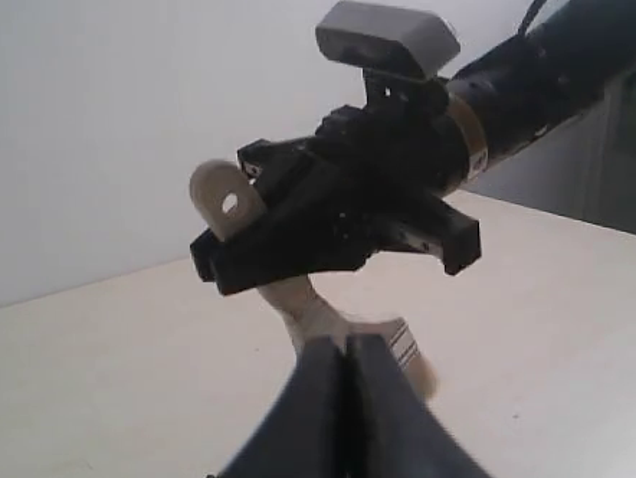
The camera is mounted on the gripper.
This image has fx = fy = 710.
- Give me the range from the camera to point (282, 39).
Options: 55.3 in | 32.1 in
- 32.1 in
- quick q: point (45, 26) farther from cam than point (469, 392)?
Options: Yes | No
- Yes
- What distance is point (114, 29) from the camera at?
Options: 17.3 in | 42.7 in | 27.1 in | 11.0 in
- 27.1 in
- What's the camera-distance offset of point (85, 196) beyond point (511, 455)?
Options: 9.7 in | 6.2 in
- 9.7 in
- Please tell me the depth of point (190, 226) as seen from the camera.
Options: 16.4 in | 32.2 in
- 32.2 in
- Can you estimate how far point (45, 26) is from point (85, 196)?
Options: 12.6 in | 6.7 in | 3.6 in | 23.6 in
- 6.7 in
